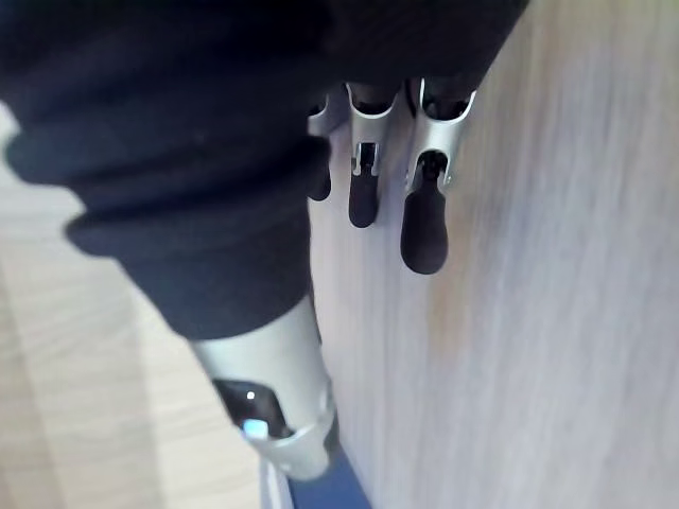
[INFO] distance from camera to the surface at (534, 379): 10.1 centimetres
[INFO] dist the surface at (534, 379) to the surface at (431, 312): 4.5 centimetres
[INFO] the surface at (98, 160) distance from lens: 4.7 centimetres
[INFO] the surface at (580, 321) or the surface at (479, 489) farther away: the surface at (479, 489)
[INFO] the surface at (431, 312) depth value: 13.8 centimetres
[INFO] camera depth of the surface at (585, 328): 8.5 centimetres
[INFO] measured depth of the surface at (465, 127): 9.6 centimetres
[INFO] measured distance the surface at (580, 321) to the surface at (479, 489): 8.7 centimetres
